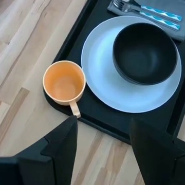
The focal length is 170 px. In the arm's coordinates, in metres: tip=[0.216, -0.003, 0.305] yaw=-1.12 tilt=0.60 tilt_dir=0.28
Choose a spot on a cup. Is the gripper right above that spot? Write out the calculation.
Cup: pixel (64, 82)
Spot straight below the gripper: (79, 132)
Offset right in the picture ~ -0.039 m
Offset up in the picture ~ 0.118 m
Picture right, in the arm's axes = (cos(yaw), sin(yaw)) = (cos(-1.12), sin(-1.12)) = (0.436, -0.900)
Picture up, in the arm's axes = (-sin(yaw), cos(yaw)) = (0.900, 0.436)
Move = offset right * picture right + offset up * picture up = -0.039 * (0.436, -0.900) + 0.118 * (0.900, 0.436) = (0.089, 0.087) m
New position = tip + move = (0.216, -0.003) + (0.089, 0.087) = (0.305, 0.084) m
Length of the move = sqrt(0.089**2 + 0.087**2) = 0.124 m
Lined up (within 0.02 m)? 0.124 >= 0.02, so no
